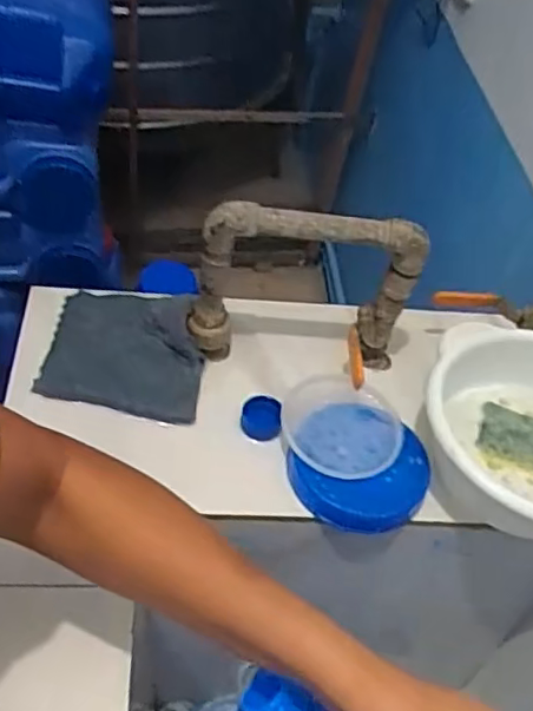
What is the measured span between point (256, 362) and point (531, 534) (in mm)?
300

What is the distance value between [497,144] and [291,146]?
0.65m

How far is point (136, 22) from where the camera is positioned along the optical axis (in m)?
1.68

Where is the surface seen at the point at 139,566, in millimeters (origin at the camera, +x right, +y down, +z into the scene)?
(-72, 121, 386)

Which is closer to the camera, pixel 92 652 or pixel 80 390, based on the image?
pixel 92 652

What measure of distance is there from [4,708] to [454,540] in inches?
15.45

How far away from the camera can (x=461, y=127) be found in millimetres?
1394

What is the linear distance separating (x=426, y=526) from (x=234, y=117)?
4.564 feet

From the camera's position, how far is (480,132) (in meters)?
1.31

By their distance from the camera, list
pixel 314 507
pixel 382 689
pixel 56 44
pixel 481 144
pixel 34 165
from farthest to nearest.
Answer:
1. pixel 481 144
2. pixel 34 165
3. pixel 56 44
4. pixel 314 507
5. pixel 382 689

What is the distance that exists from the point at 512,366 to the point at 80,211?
2.639 feet

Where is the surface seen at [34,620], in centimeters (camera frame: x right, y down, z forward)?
(-17.3, 19.9, 49.7)

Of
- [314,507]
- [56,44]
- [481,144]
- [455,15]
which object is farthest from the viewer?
[455,15]

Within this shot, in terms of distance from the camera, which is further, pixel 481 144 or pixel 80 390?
pixel 481 144

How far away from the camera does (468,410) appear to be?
2.173 feet

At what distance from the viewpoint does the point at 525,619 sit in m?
0.72

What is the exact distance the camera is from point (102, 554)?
0.39 meters

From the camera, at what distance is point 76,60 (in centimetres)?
103.9

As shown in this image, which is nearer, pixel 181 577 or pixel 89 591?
pixel 181 577

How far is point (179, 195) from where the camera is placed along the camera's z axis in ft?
6.46

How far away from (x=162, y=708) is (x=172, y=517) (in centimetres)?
53.9

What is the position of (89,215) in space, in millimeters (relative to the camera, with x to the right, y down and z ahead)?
(-308, -241, 1205)

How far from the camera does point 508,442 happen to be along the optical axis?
63.4cm
